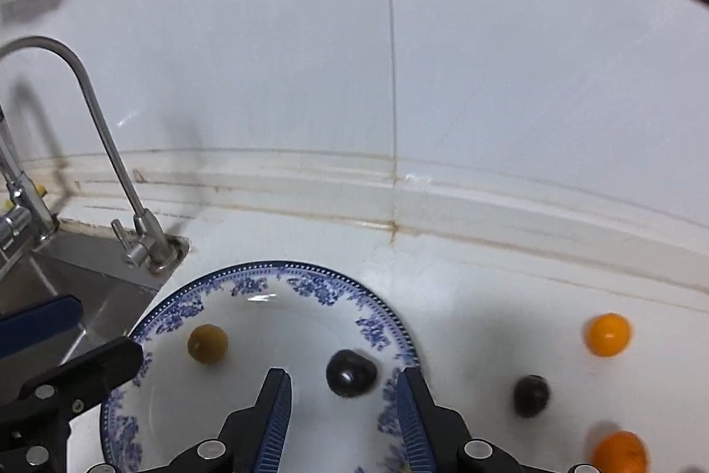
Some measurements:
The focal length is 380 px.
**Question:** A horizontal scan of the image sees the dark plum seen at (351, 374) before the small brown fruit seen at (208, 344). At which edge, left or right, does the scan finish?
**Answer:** left

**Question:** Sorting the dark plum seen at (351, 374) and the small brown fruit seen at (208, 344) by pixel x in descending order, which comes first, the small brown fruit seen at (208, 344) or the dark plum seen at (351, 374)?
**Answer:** the dark plum

